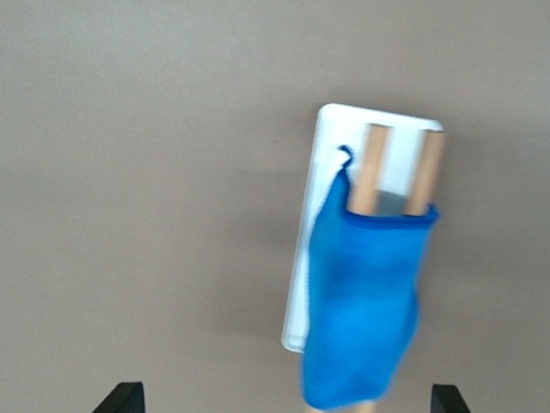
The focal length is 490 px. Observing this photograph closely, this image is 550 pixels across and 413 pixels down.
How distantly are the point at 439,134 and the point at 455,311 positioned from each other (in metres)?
0.219

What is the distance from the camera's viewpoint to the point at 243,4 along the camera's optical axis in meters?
0.419

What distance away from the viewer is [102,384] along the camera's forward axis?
517 millimetres

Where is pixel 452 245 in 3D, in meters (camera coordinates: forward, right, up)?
(0.448, 0.169, -0.037)

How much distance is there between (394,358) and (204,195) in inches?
8.79

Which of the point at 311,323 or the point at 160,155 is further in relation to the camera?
the point at 160,155

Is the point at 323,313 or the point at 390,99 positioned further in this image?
the point at 390,99

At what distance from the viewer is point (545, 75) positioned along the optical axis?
406 millimetres

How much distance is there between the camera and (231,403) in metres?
0.509

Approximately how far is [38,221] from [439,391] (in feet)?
1.449

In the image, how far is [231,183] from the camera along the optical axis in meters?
0.456

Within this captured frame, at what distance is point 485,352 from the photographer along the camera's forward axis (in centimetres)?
46.9

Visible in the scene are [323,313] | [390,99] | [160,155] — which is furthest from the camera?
[160,155]

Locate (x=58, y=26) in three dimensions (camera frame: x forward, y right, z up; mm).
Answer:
(438, -184, 153)

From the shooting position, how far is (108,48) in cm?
43.8

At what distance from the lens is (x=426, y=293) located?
0.461m

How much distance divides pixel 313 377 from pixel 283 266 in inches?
5.51

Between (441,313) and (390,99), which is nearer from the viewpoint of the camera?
(390,99)

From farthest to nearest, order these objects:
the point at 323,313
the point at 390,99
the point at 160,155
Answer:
the point at 160,155, the point at 390,99, the point at 323,313

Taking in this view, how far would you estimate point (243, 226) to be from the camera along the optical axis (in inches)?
18.24

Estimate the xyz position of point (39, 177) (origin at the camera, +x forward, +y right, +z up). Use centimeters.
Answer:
(47.1, -21.7, 2.6)

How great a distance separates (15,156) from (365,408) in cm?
38.3

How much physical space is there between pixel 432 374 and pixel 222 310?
8.87 inches
